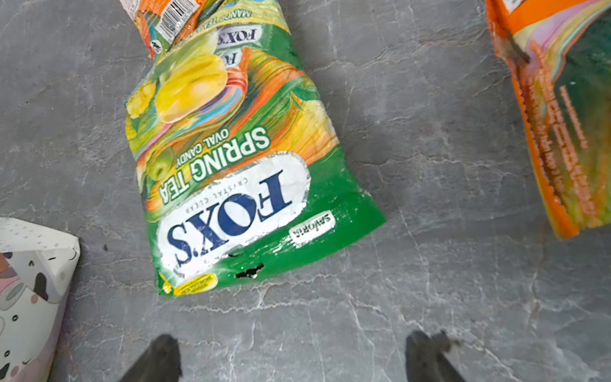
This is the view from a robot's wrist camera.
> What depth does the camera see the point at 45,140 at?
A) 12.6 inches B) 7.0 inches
A
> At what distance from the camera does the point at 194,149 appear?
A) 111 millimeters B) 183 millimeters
B
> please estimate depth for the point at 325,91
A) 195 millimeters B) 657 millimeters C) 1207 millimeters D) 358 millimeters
A
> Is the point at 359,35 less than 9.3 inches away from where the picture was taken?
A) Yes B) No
A
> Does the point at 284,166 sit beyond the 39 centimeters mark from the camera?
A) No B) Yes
A
